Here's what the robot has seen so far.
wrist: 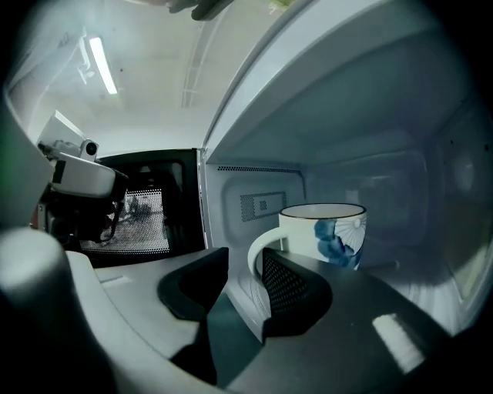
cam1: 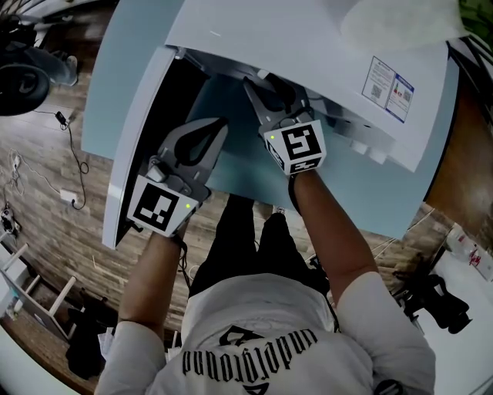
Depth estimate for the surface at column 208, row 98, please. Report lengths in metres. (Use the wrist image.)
2.42 meters
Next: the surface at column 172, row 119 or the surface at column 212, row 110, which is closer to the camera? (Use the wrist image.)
The surface at column 172, row 119
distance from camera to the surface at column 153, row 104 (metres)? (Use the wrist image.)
2.02 meters
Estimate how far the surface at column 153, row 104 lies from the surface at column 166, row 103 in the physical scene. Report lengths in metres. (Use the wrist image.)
0.35 meters
